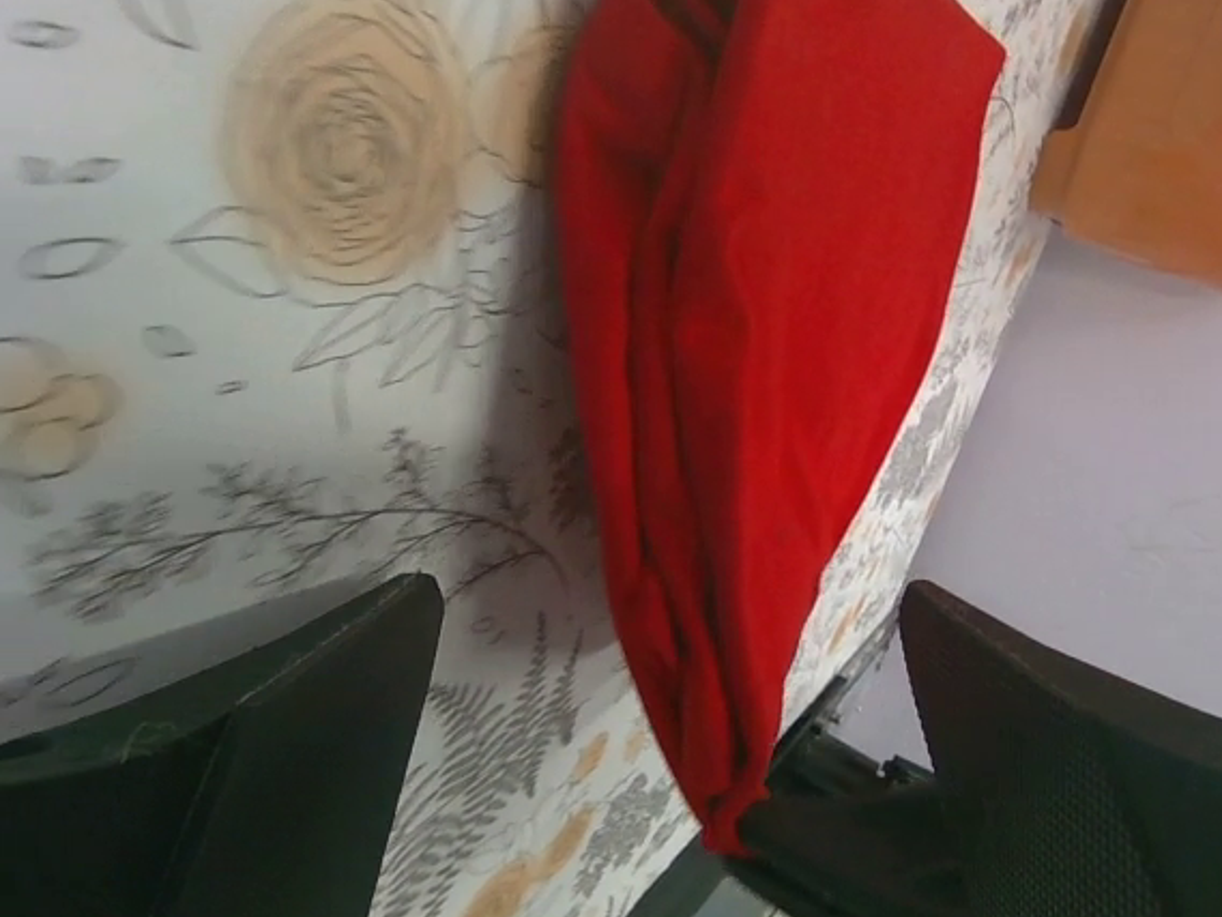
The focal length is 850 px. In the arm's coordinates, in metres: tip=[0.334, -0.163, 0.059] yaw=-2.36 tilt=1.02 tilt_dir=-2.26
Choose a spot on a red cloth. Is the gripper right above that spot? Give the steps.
Red cloth: at (769, 129)
Going straight down, the gripper lands at: (466, 497)
Error right in the picture ≈ 0.068 m
Error up in the picture ≈ 0.055 m
Picture right, in the arm's axes = (cos(yaw), sin(yaw)) = (cos(-2.36), sin(-2.36)) = (-0.710, -0.704)
Picture up, in the arm's axes = (-sin(yaw), cos(yaw)) = (0.704, -0.710)
Move = error right · picture right + error up · picture up = 0.068 · (-0.710, -0.704) + 0.055 · (0.704, -0.710) = (-0.010, -0.087) m
Target = tip + move = (0.334, -0.163) + (-0.010, -0.087) = (0.324, -0.250) m
Distance to move = √((-0.010)² + (-0.087)²) = 0.088 m
Lined up (within 0.02 m)? 0.088 ≥ 0.02, so no
